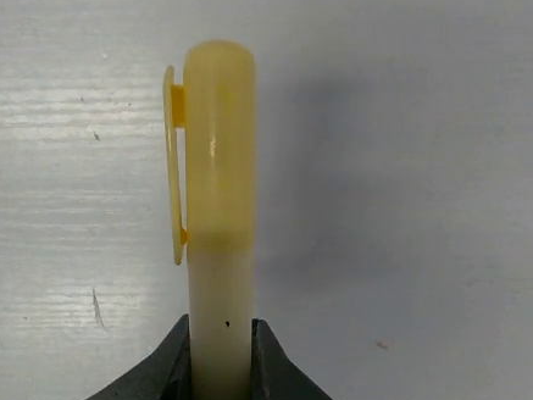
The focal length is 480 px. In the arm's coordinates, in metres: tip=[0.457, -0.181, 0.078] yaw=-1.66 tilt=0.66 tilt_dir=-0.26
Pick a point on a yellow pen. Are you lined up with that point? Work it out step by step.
Yellow pen: at (214, 104)
Spot straight below the gripper: (229, 328)
Offset right in the image ~ -0.007 m
Offset up in the image ~ 0.062 m
Image right, in the arm's axes = (cos(yaw), sin(yaw)) = (cos(-1.66), sin(-1.66)) = (-0.089, -0.996)
Image up, in the arm's axes = (-sin(yaw), cos(yaw)) = (0.996, -0.089)
Move = offset right * image right + offset up * image up = -0.007 * (-0.089, -0.996) + 0.062 * (0.996, -0.089) = (0.062, 0.001) m
Target = tip + move = (0.457, -0.181) + (0.062, 0.001) = (0.519, -0.180) m
Distance to move = sqrt(0.062**2 + 0.001**2) = 0.062 m
Lined up (within 0.02 m)? 0.062 >= 0.02, so no
